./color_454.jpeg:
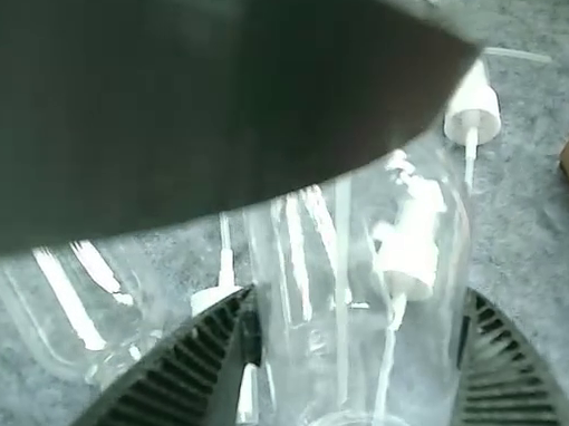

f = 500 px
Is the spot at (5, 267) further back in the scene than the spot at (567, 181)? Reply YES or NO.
NO

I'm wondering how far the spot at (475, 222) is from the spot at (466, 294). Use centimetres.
~9.9 centimetres

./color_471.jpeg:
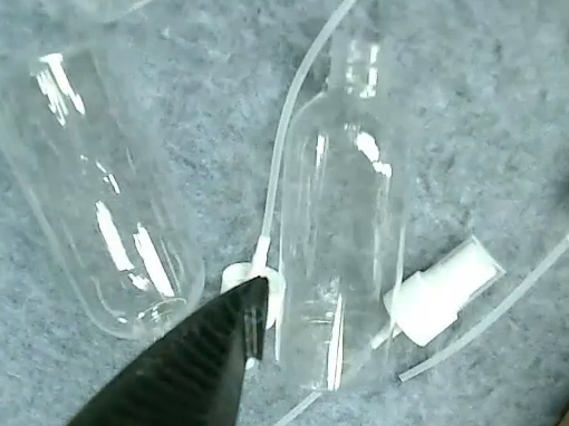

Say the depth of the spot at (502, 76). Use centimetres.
~16.6 centimetres

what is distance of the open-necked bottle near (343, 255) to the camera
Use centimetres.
~19.4 centimetres

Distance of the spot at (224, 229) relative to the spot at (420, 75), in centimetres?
~9.0 centimetres

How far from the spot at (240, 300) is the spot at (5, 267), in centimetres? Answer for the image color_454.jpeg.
~11.5 centimetres

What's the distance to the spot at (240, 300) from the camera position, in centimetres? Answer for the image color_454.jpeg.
~11.9 centimetres

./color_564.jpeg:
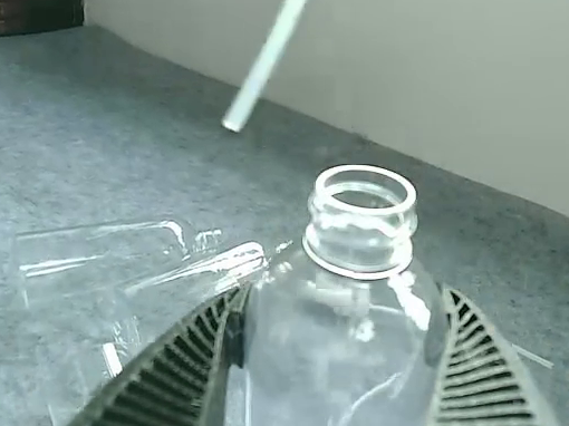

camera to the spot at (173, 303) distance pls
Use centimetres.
~30.1 centimetres

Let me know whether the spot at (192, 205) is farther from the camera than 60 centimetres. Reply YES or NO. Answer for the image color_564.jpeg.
NO

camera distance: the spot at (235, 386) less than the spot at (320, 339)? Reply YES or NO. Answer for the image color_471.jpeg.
YES

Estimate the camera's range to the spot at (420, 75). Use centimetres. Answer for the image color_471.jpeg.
~16.7 centimetres

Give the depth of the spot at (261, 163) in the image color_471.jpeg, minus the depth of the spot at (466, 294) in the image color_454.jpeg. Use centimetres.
6.5 centimetres

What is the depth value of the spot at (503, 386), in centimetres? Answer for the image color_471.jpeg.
~21.3 centimetres

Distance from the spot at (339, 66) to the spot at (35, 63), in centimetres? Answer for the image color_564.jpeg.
~35.3 centimetres

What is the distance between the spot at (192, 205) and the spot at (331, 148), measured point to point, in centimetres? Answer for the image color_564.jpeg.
~17.9 centimetres

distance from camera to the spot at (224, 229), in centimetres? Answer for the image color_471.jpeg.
~19.2 centimetres

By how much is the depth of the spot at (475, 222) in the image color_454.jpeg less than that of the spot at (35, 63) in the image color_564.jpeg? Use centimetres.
38.8 centimetres

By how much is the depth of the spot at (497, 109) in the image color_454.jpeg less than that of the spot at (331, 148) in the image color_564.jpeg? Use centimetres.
29.3 centimetres

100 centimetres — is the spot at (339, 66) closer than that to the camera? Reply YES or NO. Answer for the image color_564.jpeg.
YES

